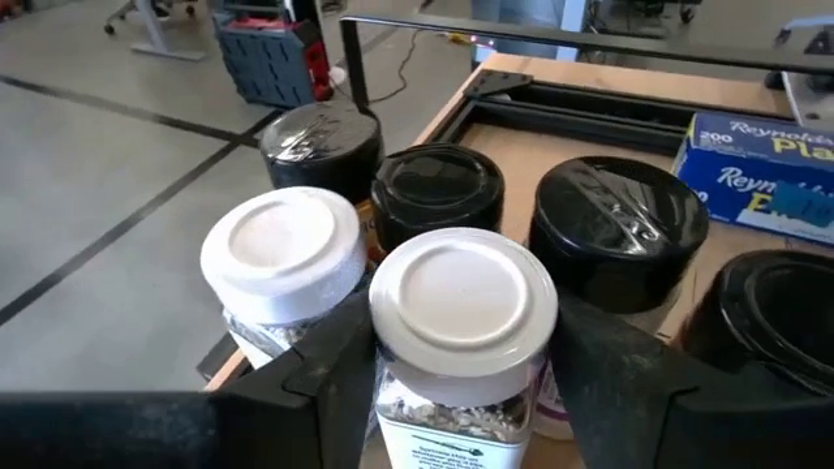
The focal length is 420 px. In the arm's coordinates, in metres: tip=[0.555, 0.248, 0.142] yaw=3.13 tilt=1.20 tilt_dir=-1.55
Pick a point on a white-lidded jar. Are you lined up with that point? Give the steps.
White-lidded jar: at (463, 327)
Going straight down, the gripper lands at: (458, 311)
Gap right in the picture ≈ 0.000 m
Gap up in the picture ≈ -0.014 m
Picture right, in the arm's axes = (cos(yaw), sin(yaw)) = (cos(3.13), sin(3.13)) = (-1.000, 0.012)
Picture up, in the arm's axes = (-sin(yaw), cos(yaw)) = (-0.012, -1.000)
Move = gap right × picture right + gap up × picture up = 0.000 × (-1.000, 0.012) + (-0.014) × (-0.012, -1.000) = (0.000, 0.014) m
Target = tip + move = (0.555, 0.248) + (0.000, 0.014) = (0.555, 0.262) m
Length of the move = √(0.000² + 0.014²) = 0.014 m
Lined up (within 0.02 m)? 0.014 < 0.02, so yes
